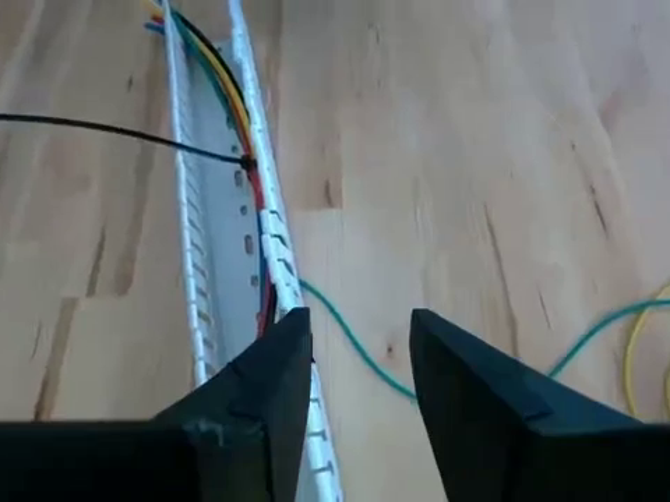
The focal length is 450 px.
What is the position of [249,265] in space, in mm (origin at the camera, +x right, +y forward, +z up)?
(-52, 274, -9)

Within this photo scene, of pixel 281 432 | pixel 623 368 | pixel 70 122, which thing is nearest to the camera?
pixel 281 432

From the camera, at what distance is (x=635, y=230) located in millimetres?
270

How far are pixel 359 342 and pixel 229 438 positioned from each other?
216 millimetres

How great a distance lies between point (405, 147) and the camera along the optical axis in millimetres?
305

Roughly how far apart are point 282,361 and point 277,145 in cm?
25.7

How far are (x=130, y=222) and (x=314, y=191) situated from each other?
0.123 metres

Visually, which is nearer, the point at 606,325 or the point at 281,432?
the point at 281,432

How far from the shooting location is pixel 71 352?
0.259 meters

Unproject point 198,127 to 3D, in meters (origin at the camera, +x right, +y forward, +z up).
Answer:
(-0.098, 0.322, 0.089)

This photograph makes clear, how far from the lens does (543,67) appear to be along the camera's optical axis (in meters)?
0.329

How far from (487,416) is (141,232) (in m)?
0.270

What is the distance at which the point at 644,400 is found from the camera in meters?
0.230

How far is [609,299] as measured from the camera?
254 mm

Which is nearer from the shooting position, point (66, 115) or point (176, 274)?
point (176, 274)

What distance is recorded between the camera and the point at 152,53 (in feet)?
1.184

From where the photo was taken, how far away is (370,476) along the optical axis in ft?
0.732

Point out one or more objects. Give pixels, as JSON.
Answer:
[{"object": "cables", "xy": [240, 133]}]
